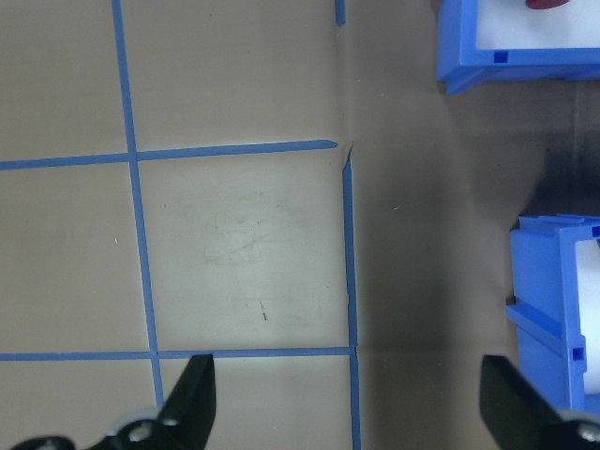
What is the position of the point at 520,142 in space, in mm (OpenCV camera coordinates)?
(210, -81, 421)

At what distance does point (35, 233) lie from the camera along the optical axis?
18.78 inches

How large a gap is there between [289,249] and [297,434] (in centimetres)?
21.2

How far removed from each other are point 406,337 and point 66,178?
1.314 feet

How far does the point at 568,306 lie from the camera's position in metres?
0.33

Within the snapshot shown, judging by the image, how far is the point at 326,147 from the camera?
437 millimetres

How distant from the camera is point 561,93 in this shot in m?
0.41

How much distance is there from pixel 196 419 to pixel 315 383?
0.38m

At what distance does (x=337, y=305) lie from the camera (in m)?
0.46

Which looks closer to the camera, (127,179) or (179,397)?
(179,397)

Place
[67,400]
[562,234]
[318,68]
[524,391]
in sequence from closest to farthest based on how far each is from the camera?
[524,391]
[562,234]
[318,68]
[67,400]

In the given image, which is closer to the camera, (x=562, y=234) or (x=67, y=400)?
(x=562, y=234)

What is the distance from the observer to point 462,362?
46.0cm

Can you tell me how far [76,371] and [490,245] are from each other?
0.48m

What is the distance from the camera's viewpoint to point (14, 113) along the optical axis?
0.46m

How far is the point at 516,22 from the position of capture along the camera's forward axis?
40.1cm

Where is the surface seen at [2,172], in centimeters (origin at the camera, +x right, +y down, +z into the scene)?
(-32.7, -5.8, 46.9)

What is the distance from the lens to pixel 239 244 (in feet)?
1.51

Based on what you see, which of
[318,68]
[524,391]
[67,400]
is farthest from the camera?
[67,400]

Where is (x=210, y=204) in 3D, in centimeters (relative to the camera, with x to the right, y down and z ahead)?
(-9.8, -2.2, 45.6)

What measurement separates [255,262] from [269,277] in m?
0.02

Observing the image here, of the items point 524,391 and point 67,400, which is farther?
point 67,400

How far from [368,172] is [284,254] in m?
0.12
